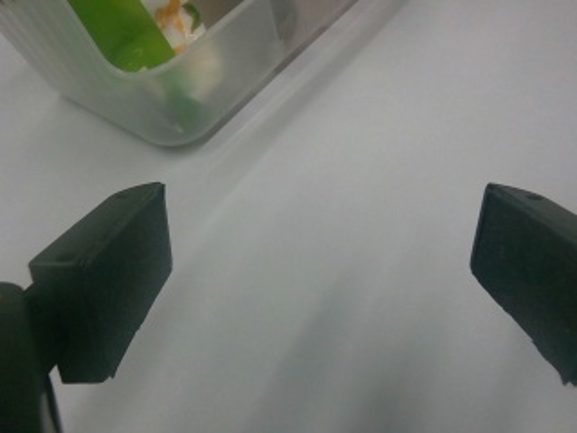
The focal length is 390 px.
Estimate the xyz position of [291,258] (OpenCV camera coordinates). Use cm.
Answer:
(0.1, 1.7, 15.8)

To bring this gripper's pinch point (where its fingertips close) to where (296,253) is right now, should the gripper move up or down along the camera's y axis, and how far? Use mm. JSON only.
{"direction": "down", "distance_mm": 20}

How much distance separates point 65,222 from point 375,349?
0.153 meters

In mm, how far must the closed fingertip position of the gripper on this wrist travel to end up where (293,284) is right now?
54

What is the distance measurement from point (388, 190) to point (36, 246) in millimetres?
163

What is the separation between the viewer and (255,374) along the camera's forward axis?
0.134 metres

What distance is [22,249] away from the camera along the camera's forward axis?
7.17 inches

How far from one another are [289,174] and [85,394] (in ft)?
0.391

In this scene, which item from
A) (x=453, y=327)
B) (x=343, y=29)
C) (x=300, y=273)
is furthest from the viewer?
(x=343, y=29)

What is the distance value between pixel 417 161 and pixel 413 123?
0.025 meters

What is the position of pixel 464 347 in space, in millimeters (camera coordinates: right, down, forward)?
(59, 44, 129)

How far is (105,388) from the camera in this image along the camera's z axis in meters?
0.139

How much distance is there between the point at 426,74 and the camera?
21.2cm

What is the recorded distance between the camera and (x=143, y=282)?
0.090 m

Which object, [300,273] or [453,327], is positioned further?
[300,273]

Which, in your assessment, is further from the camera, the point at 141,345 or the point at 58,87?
the point at 58,87

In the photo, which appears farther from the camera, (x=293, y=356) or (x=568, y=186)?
(x=568, y=186)

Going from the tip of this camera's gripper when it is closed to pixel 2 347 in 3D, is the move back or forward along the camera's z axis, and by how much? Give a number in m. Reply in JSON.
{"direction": "back", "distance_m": 0.051}

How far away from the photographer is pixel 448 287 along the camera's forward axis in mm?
142

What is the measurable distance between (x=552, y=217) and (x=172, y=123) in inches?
6.22

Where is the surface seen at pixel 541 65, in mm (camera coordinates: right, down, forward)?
(135, -80, 204)

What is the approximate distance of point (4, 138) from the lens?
0.236 meters

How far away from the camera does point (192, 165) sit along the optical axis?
0.198m

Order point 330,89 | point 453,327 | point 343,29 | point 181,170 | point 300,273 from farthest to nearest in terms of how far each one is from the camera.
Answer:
1. point 343,29
2. point 330,89
3. point 181,170
4. point 300,273
5. point 453,327

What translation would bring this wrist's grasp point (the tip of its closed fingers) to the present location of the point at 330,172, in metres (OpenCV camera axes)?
(0.013, -0.016, 0.074)

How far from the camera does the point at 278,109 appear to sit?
0.213 metres
